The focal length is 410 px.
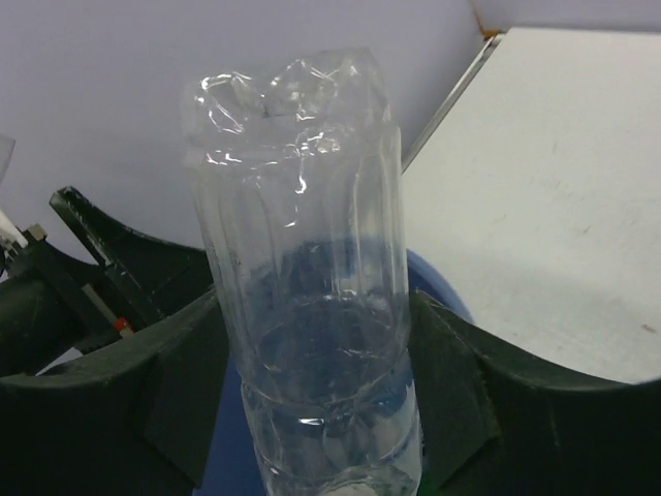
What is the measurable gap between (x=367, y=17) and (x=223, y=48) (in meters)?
0.229

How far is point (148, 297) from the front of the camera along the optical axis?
0.812 feet

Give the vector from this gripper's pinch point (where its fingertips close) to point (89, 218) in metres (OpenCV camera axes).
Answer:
(-0.136, -0.035, 0.084)

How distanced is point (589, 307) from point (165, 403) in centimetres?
46.9

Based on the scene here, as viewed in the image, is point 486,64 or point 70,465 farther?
point 486,64

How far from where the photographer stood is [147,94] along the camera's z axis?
18.39 inches

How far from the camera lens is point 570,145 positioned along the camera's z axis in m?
0.523

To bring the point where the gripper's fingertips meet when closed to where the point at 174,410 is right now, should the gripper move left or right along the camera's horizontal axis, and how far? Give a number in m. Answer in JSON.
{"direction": "left", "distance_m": 0.032}

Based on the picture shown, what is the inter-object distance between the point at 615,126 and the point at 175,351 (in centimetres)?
59.1

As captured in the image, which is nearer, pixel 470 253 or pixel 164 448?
pixel 164 448

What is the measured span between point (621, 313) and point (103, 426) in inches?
19.21

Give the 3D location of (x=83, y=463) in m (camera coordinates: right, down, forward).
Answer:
(-0.037, 0.033, 0.061)

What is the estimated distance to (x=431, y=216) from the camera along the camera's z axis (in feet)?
1.985

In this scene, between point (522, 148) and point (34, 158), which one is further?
point (522, 148)

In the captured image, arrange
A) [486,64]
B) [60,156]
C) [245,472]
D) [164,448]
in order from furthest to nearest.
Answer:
[486,64], [60,156], [245,472], [164,448]

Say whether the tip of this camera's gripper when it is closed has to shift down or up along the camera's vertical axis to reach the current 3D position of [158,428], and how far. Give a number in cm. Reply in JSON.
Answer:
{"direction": "down", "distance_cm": 1.8}

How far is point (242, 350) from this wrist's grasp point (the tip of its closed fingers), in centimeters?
3.3

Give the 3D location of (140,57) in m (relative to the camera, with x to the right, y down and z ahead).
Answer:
(-0.209, -0.211, 0.449)

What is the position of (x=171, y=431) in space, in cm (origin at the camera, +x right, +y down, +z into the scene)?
(-3.5, 4.1, 8.9)

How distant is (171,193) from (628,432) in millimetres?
547

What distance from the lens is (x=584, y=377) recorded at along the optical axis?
71mm

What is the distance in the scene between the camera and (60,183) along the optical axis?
1.467ft

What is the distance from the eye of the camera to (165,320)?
4.20 inches

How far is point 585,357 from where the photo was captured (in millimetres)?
415

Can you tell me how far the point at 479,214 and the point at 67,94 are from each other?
514 millimetres

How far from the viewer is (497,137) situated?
0.595 meters

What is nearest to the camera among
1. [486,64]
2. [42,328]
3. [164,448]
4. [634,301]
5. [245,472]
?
[164,448]
